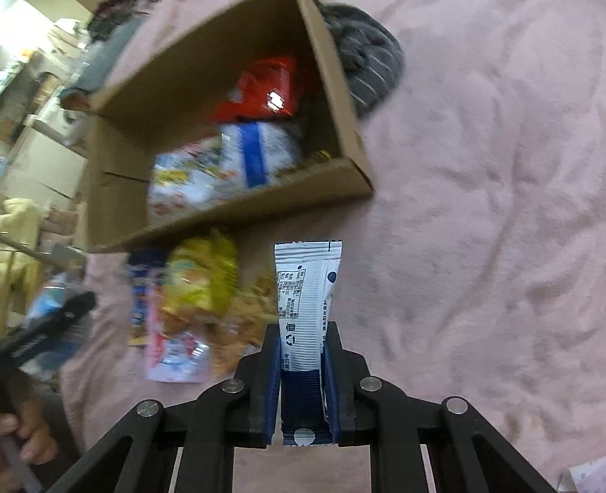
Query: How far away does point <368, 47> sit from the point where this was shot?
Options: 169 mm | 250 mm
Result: 250 mm
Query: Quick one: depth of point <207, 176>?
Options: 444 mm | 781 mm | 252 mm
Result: 252 mm
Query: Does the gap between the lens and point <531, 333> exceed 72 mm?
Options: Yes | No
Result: Yes
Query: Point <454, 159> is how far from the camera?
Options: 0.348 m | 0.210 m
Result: 0.210 m
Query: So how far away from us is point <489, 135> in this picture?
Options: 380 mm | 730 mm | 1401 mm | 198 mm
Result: 198 mm
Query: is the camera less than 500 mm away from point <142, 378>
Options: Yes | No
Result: Yes
